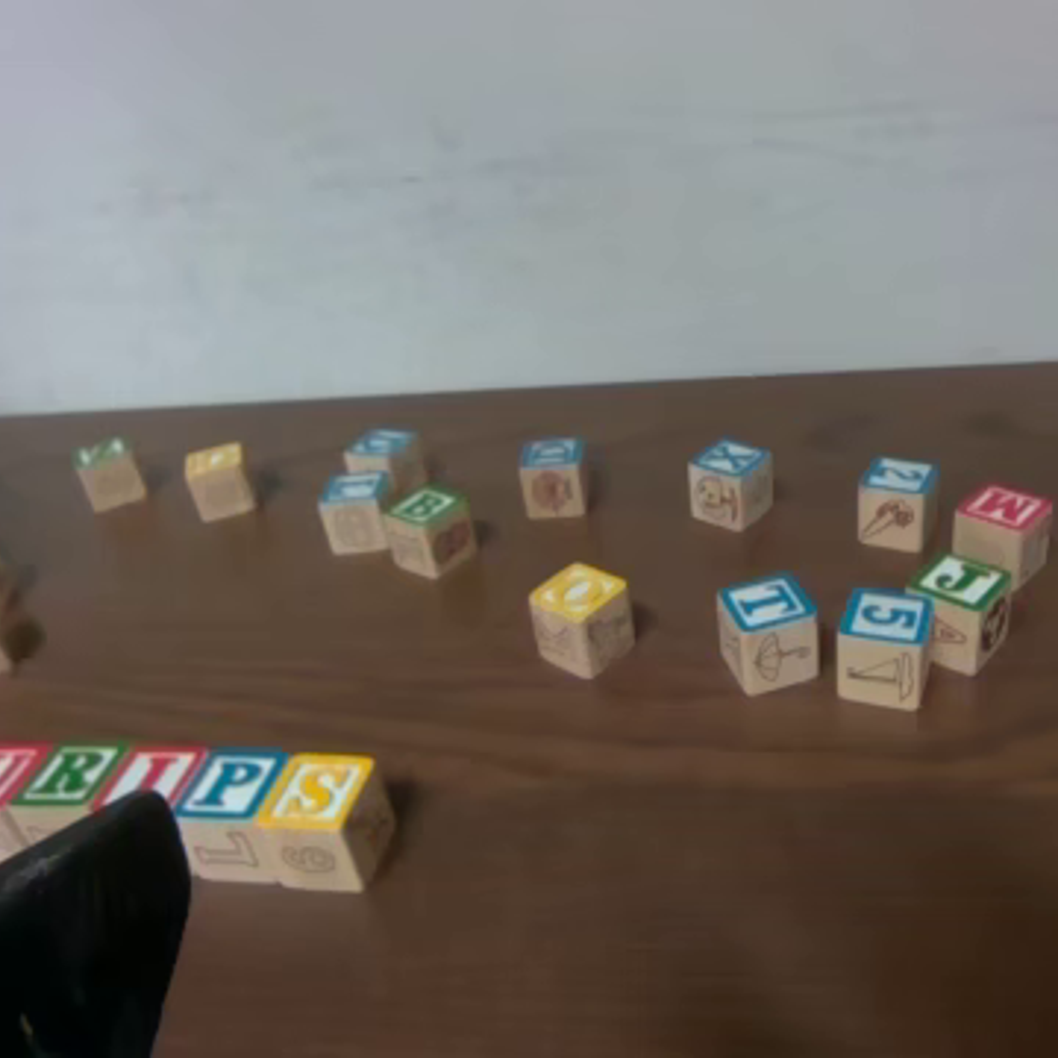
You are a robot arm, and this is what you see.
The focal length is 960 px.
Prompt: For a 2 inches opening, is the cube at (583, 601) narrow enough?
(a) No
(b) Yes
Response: b

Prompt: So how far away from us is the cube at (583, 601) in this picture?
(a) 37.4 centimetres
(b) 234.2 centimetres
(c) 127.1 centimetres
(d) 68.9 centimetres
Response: a

